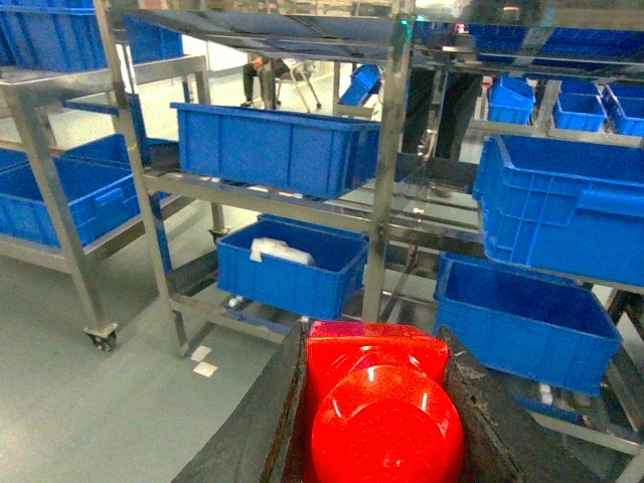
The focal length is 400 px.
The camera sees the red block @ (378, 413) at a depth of 2.7 inches.
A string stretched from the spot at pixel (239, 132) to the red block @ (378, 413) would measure 38.3 inches.
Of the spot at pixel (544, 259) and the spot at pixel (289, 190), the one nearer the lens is the spot at pixel (544, 259).
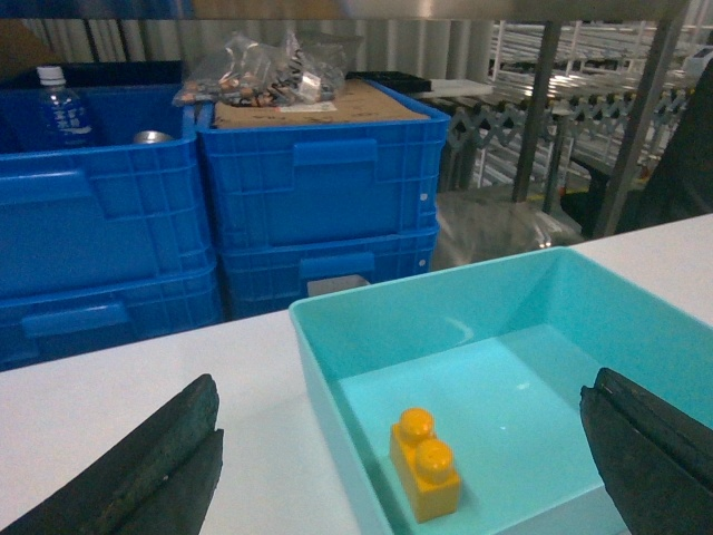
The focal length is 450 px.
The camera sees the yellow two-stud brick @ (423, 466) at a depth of 11.9 inches.
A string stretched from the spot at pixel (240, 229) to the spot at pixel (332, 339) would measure 9.2 inches.
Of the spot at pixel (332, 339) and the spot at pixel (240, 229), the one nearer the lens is the spot at pixel (332, 339).
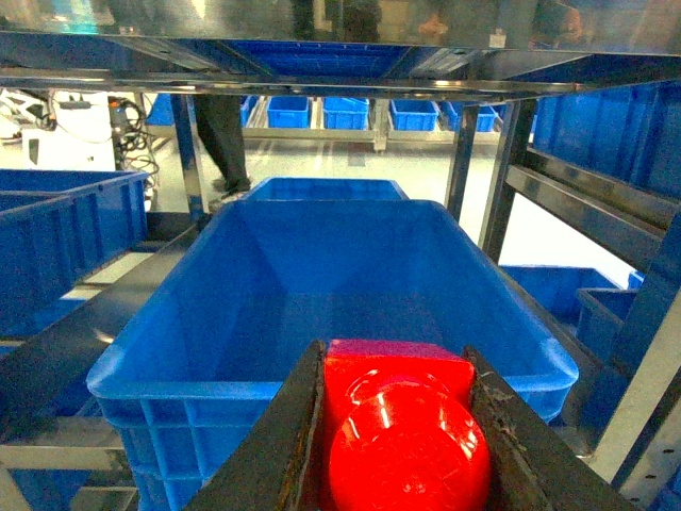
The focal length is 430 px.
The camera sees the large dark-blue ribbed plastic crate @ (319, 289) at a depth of 28.3 inches.
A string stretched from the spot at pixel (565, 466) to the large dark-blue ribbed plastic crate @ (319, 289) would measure 26.0 inches.
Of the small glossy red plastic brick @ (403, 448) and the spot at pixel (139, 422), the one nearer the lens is the small glossy red plastic brick @ (403, 448).
